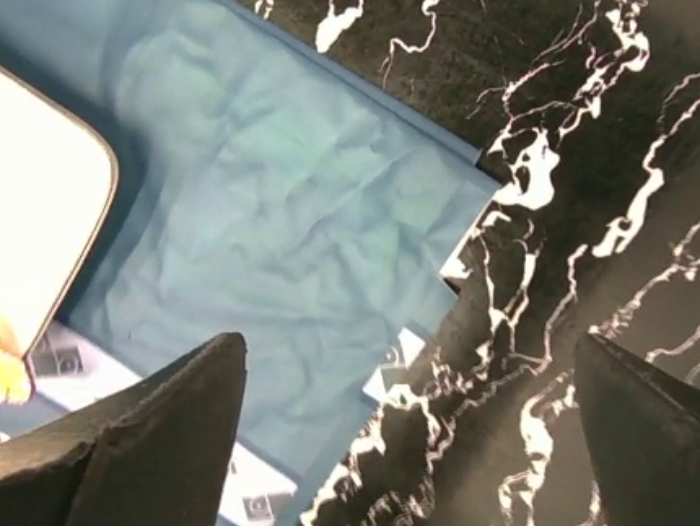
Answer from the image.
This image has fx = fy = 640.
**Question:** Say the depth of pixel (407, 419).
**Answer:** About 356 mm from the camera.

**Question:** I want to know how far pixel (510, 189) is from the camera.
**Answer:** I'd say 321 mm.

**Question:** How far away from the viewer does pixel (585, 308) sit?
**Answer:** Its depth is about 324 mm.

**Question:** Quick one: depth of pixel (516, 277)?
**Answer:** Somewhere near 328 mm.

